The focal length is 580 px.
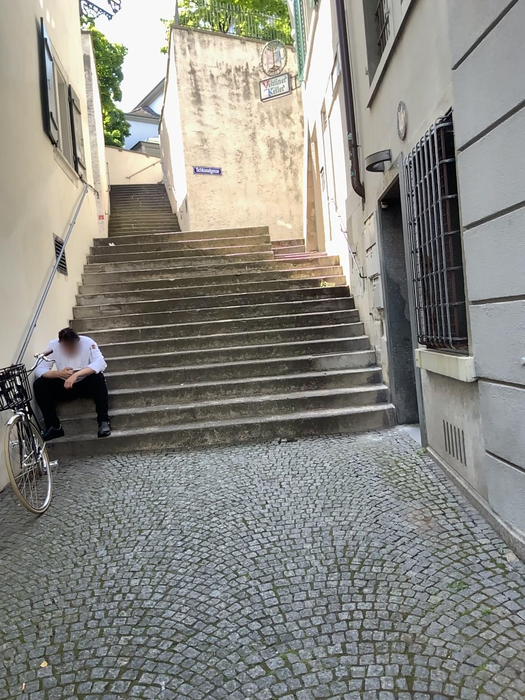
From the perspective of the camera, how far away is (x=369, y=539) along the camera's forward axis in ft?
10.4

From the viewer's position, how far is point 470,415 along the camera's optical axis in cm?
333

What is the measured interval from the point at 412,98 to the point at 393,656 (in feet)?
11.0

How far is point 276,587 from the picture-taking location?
2.75m

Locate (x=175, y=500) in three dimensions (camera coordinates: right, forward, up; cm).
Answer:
(-61, 400, -104)

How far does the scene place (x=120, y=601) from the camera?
9.03 ft

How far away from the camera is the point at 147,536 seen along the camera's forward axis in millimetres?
3463

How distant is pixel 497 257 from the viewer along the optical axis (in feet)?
9.12

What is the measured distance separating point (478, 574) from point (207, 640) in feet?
4.11

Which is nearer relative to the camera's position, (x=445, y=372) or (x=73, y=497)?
(x=445, y=372)

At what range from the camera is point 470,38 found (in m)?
2.83

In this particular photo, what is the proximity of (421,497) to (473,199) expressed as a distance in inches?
71.7

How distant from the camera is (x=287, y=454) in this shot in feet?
16.0

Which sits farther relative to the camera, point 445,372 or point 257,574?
point 445,372

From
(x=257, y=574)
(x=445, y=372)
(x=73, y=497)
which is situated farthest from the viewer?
(x=73, y=497)

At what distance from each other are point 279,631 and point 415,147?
2942 millimetres

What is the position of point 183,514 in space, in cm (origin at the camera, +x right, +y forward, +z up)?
(-52, 375, -107)

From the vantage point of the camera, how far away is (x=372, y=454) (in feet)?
15.2

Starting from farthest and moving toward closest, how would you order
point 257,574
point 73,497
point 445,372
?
point 73,497 > point 445,372 > point 257,574

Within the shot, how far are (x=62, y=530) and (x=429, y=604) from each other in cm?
226

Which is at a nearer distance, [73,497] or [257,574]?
[257,574]

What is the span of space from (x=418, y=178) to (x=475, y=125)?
2.96 ft

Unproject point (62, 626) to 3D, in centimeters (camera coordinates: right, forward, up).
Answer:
(-88, 257, -123)
